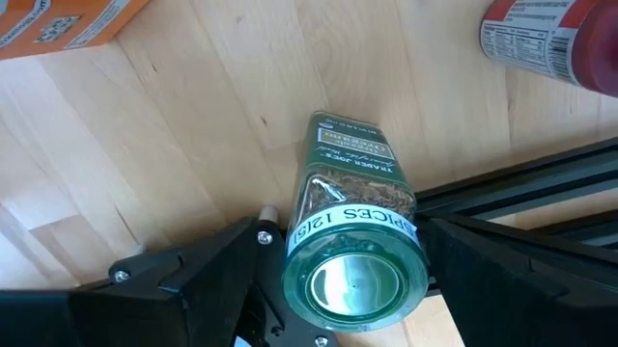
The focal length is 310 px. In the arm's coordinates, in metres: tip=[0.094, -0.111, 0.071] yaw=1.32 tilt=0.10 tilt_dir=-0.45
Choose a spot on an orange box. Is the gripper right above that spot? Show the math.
Orange box: at (45, 25)
Spot straight below the gripper: (340, 231)
Error right in the picture ≈ -0.100 m
Error up in the picture ≈ 0.066 m
Picture right, in the arm's axes = (cos(yaw), sin(yaw)) = (cos(1.32), sin(1.32)) = (0.248, 0.969)
Picture up, in the arm's axes = (-sin(yaw), cos(yaw)) = (-0.969, 0.248)
Move = error right × picture right + error up × picture up = -0.100 × (0.248, 0.969) + 0.066 × (-0.969, 0.248) = (-0.089, -0.081) m
Goal = tip + move = (0.094, -0.111) + (-0.089, -0.081) = (0.005, -0.192) m
Distance to move = √((-0.089)² + (-0.081)²) = 0.120 m
Lined up (within 0.02 m)? 0.120 ≥ 0.02, so no
